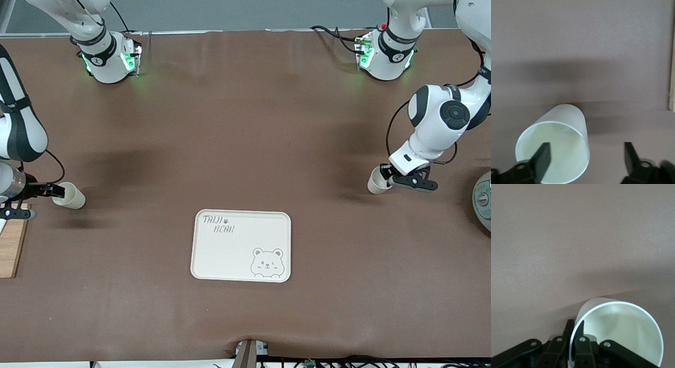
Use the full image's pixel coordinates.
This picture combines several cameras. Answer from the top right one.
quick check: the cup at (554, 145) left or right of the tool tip left
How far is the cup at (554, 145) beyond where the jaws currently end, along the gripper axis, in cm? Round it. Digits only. 4
